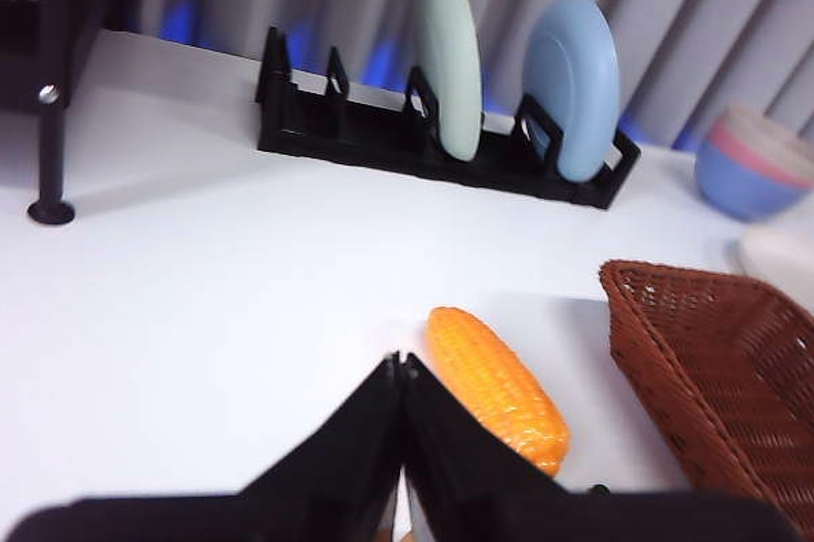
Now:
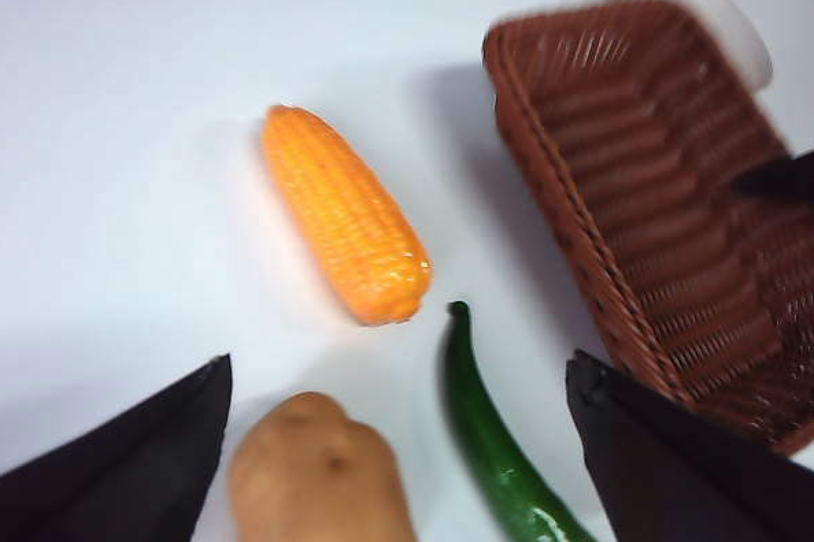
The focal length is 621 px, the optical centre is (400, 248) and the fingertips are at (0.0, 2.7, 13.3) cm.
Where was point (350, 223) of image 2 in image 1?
[495, 385]
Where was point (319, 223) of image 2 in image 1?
[469, 387]
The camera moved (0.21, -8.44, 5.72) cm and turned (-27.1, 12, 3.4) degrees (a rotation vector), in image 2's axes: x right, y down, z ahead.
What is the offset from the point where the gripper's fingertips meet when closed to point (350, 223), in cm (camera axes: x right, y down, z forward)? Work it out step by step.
Same point in image 1: (495, 385)
Lens distortion: small
Corrected for the turn = (495, 385) rotated by (27.1, -12, -3.4) degrees = (361, 83)
Parallax in y = 83 - 223 = -140 px
Pixels from centre = 83 - 248 = -165 px
Depth = (focal length * move down - pixels from centre * move ahead) / parallax = (621 * (-8.44) - (-165) * 5.72) / (-140) = (-5241.24 - (-943.8)) / (-140) = -4297.44 / (-140) = 30.7 cm
Right of the camera = (x - centre x) * depth / focal length = (350 - 400) * 30.7 / 621 = -2.5 cm
Down from the camera = (y - centre y) * depth / focal length = (223 - 248) * 30.7 / 621 = -1.2 cm
From the fingertips = (right, down, depth) - fingertips = (-2.5, -1.2, 30.7) - (0.0, 2.7, 13.3) = (-2.5, -3.9, 17.4) cm
Between the fingers? no
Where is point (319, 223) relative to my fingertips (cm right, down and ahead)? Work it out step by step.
Same point in image 1: (469, 387)
Lens distortion: small
Corrected for the turn = (469, 387) rotated by (27.1, -12, -3.4) degrees = (335, 86)
Parallax in y = 86 - 223 = -137 px
Pixels from centre = 86 - 248 = -162 px
Depth = (focal length * move down - pixels from centre * move ahead) / parallax = (621 * (-8.44) - (-162) * 5.72) / (-137) = (-5241.24 - (-926.64)) / (-137) = -4314.6 / (-137) = 31.5 cm
Right of the camera = (x - centre x) * depth / focal length = (319 - 400) * 31.5 / 621 = -4.1 cm
Down from the camera = (y - centre y) * depth / focal length = (223 - 248) * 31.5 / 621 = -1.3 cm
From the fingertips = (right, down, depth) - fingertips = (-4.1, -1.3, 31.5) - (0.0, 2.7, 13.3) = (-4.1, -4.0, 18.2) cm
Between the fingers? no
